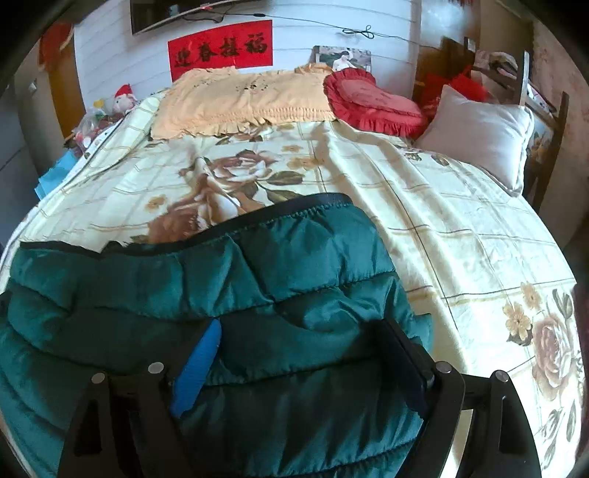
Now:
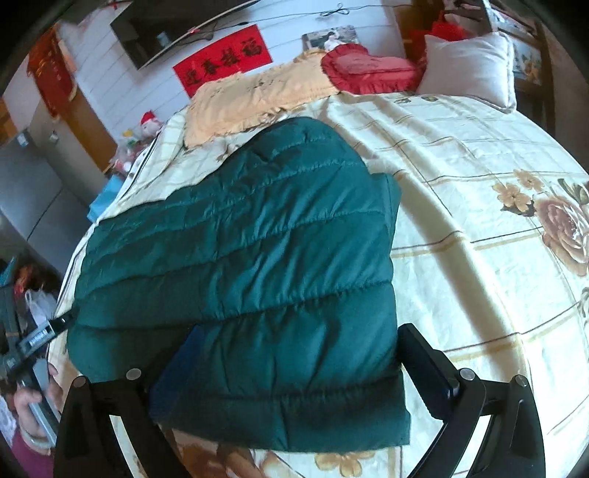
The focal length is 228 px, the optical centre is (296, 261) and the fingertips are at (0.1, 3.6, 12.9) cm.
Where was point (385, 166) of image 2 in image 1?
[410, 274]
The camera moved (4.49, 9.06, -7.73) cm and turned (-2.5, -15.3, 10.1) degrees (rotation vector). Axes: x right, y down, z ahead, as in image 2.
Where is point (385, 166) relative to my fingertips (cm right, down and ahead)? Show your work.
In image 1: (410, 274)
Lens distortion: noticeable, but triangulation still works here
With the camera's turn undone = (410, 274) rotated by (2.5, 15.3, -10.1) degrees = (500, 235)
Parallax in x = 500 - 385 = 115 px
Pixels from centre = 500 - 296 = 204 px
Depth = (focal length · move right - pixels from centre · move ahead) / parallax = (228 · 4.49 - 204 · (-7.73)) / 115 = (1023.72 - (-1576.92)) / 115 = 2600.64 / 115 = 22.6 cm
Right of the camera ≈ 10.1 cm
Down from the camera ≈ -10.8 cm
Offset = (right, down, depth) - fingertips = (10.1, -10.8, 22.6) - (0.1, 3.6, 12.9) = (10.0, -14.4, 9.7) cm
Between the fingers? no
